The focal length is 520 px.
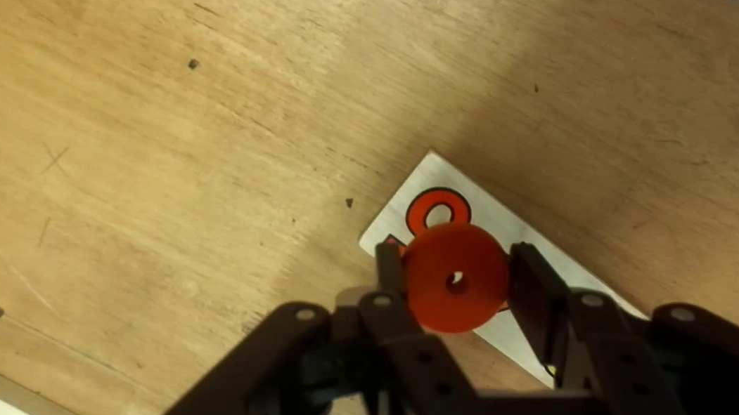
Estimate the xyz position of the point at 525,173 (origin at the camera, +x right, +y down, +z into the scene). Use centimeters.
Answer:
(6.9, -1.5, 22.9)

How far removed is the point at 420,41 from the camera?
21.8cm

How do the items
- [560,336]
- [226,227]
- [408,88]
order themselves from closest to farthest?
[560,336]
[408,88]
[226,227]

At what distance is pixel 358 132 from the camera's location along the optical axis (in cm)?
22.9

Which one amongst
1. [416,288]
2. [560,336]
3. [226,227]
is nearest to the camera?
[560,336]

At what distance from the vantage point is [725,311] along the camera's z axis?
237 millimetres

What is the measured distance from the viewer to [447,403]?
0.084 metres

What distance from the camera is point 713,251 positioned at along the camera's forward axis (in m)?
0.231

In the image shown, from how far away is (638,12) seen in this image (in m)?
0.209

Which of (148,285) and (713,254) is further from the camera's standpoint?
(148,285)

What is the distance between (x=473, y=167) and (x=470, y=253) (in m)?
0.075

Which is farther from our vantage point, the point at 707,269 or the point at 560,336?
the point at 707,269

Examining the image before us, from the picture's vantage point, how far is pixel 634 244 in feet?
0.764

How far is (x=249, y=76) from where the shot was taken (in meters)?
0.226

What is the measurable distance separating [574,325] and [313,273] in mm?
151

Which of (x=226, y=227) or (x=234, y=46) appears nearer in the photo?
(x=234, y=46)

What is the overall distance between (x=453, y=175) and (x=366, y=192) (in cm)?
4.0

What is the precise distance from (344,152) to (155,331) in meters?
0.135

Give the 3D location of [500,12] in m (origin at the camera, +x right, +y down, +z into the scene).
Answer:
(0.054, -0.080, 0.213)

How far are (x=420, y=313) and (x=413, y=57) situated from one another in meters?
0.112

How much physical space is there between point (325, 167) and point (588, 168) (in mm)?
116

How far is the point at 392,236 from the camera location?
0.237 meters

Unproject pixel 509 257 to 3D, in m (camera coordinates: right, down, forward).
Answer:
(0.045, 0.016, 0.167)
